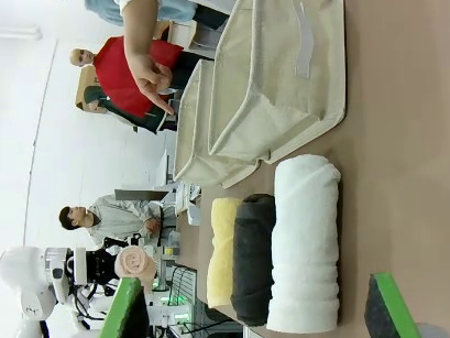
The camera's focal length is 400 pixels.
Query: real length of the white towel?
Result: Based on the photo, the length of the white towel is estimated at 20.7 cm.
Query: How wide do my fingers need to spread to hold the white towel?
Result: Side to side, the width of the white towel is about 8.0 cm.
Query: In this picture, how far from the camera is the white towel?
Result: By my estimate, the white towel is 44.5 cm from the camera.
